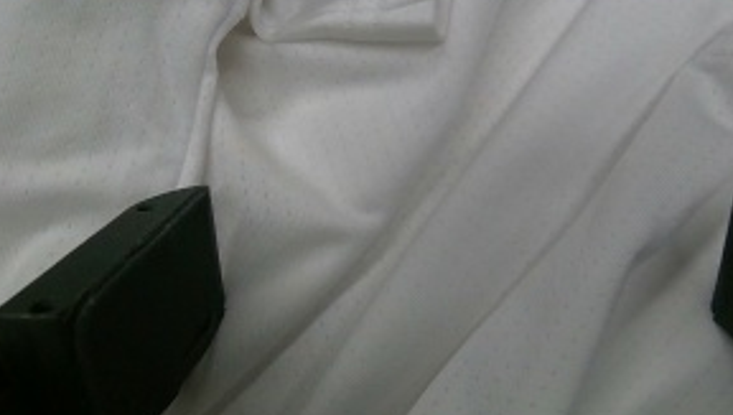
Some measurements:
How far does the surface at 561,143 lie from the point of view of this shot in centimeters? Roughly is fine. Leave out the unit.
11

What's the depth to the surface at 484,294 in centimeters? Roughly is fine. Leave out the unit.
10

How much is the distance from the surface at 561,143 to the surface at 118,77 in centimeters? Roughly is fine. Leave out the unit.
9

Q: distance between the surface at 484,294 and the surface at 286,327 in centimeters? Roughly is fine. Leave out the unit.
4

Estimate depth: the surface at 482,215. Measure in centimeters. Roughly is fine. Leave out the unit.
10

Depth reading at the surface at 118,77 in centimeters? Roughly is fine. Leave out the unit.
11

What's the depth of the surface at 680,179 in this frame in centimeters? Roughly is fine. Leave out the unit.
11

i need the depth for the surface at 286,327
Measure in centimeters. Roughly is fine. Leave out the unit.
10

